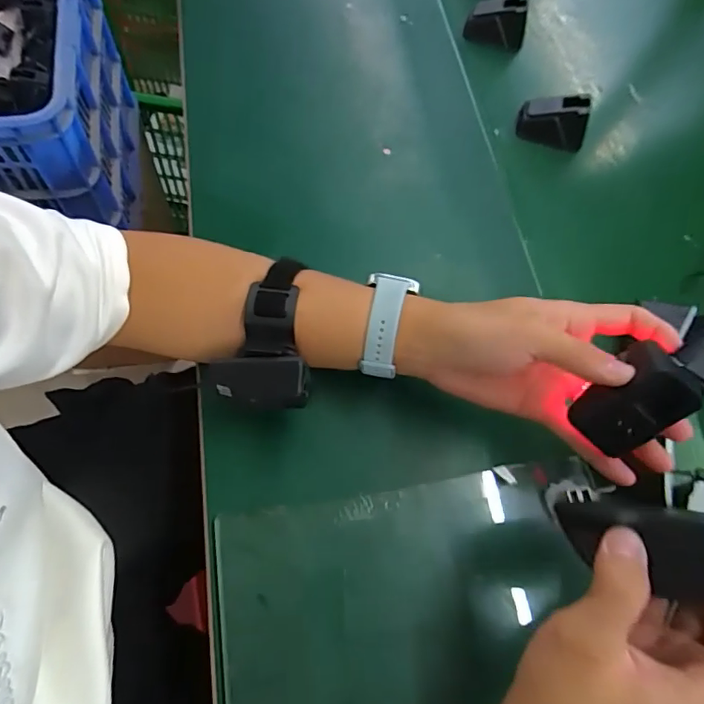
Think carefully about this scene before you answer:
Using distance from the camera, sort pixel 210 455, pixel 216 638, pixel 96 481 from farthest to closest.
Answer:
1. pixel 96 481
2. pixel 210 455
3. pixel 216 638

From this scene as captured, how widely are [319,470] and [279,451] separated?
3.6 cm

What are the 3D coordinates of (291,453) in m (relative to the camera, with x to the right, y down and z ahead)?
(-0.050, 0.083, 0.418)

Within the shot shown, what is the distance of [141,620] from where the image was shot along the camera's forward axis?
1.486 feet

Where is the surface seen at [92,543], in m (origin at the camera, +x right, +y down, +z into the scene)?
(-0.202, 0.149, 0.392)

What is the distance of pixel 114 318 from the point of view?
1.150 ft

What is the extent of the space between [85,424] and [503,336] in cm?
40.2

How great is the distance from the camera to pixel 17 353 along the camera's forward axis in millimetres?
293

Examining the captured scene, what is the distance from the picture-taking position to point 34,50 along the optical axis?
66.5cm

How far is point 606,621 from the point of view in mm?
229

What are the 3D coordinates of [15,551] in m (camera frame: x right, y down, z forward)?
(-0.223, 0.133, 0.333)

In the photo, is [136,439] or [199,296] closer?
[199,296]

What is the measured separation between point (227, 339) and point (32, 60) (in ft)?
1.82

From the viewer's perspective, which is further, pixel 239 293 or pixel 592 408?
pixel 239 293

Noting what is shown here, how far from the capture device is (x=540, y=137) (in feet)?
1.77

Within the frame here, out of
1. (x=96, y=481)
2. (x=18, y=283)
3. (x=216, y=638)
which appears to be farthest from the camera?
(x=96, y=481)

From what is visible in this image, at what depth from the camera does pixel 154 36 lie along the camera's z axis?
1.35m

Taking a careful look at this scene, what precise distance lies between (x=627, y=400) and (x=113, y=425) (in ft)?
1.46

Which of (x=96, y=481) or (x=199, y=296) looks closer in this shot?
(x=199, y=296)

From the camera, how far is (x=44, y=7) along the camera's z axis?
68.7cm

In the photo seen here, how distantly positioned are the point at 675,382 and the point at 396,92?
16.80 inches

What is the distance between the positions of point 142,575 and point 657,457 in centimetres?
43.6

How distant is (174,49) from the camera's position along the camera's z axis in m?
1.37
